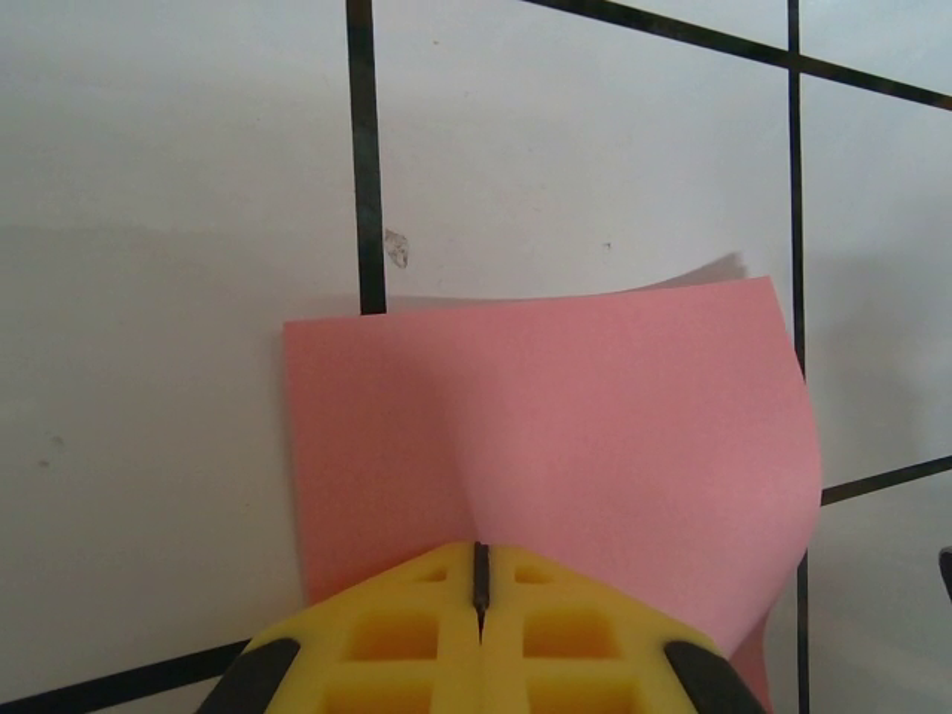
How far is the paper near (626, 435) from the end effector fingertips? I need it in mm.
37 mm
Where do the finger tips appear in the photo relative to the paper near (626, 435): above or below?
below
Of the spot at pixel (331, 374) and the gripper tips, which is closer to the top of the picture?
the spot at pixel (331, 374)
